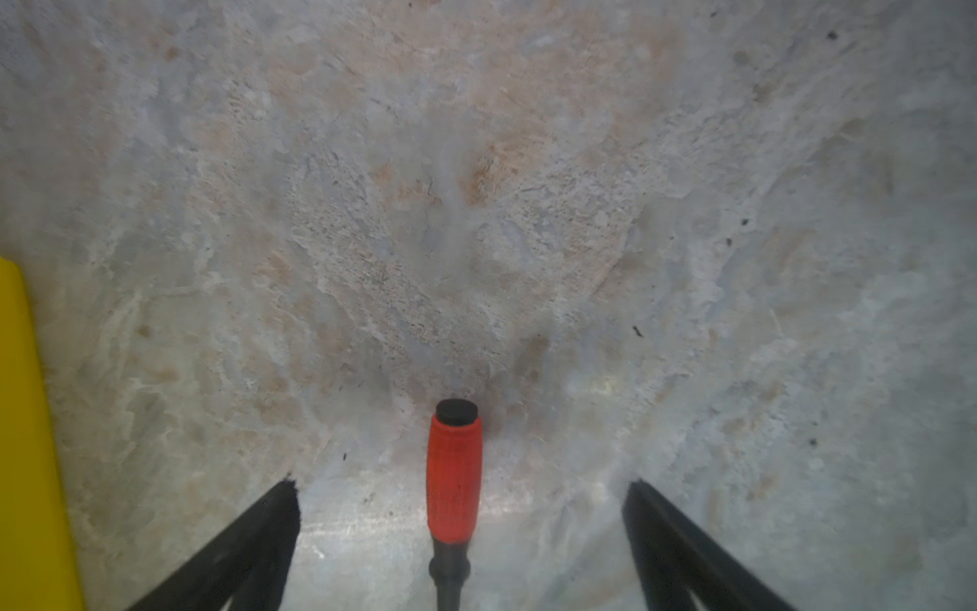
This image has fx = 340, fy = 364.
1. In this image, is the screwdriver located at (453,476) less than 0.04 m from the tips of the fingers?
Yes.
